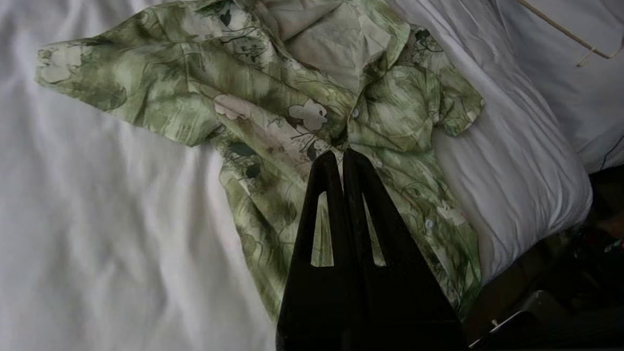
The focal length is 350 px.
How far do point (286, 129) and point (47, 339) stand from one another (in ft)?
0.937

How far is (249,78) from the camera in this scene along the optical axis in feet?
1.306

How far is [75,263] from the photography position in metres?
0.305

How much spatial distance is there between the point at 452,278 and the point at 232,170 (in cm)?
32.3

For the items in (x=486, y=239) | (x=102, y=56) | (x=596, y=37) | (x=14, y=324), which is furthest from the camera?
(x=596, y=37)

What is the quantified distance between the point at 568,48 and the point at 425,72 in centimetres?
85.1

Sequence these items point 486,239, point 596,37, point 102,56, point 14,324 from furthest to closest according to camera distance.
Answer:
point 596,37 → point 486,239 → point 102,56 → point 14,324

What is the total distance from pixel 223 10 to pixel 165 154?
21.6 cm

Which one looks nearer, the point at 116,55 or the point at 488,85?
the point at 116,55

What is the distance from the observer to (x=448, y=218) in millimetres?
476

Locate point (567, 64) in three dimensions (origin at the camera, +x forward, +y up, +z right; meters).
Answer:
(1.084, 0.347, 0.800)

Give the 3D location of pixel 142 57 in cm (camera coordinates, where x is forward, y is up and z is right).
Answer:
(35.4, 12.2, -17.5)

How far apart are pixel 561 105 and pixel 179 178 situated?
1230 mm

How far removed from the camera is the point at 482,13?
0.730m

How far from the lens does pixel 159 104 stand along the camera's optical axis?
37.1 cm

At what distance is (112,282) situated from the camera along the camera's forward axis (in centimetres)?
31.1

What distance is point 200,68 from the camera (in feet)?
1.224

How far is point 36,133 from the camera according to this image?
1.112ft

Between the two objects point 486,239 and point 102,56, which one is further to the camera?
point 486,239

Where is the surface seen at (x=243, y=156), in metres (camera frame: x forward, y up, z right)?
(0.377, 0.021, -0.076)

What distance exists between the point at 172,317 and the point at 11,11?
384 mm

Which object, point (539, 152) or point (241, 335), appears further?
point (539, 152)

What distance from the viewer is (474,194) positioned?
546 mm
